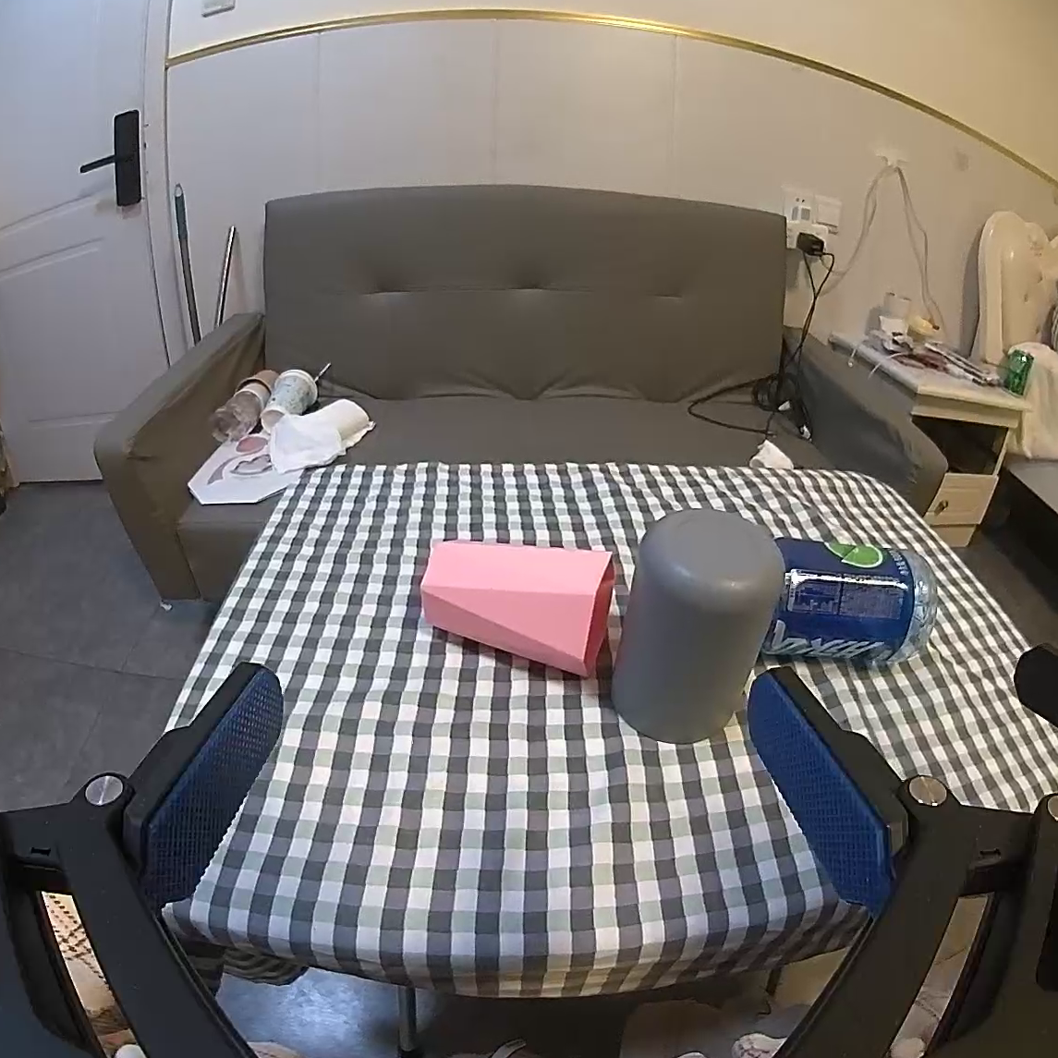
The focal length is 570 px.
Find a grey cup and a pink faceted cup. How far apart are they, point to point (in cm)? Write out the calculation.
Grey cup: at (698, 625), depth: about 22.3 cm
Pink faceted cup: at (522, 606), depth: about 28.2 cm
Difference in the image plane: about 7.2 cm
Depth difference = 28.2 - 22.3 = 5.9 cm
Distance = sqrt(difference in the image plane^2 + depth difference^2) = sqrt(7.2^2 + 5.9^2) = 9.3 cm
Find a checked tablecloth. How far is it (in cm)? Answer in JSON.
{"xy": [536, 800], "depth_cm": 23.4}
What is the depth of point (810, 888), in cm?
18.3
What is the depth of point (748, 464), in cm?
95.9
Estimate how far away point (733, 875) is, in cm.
19.6
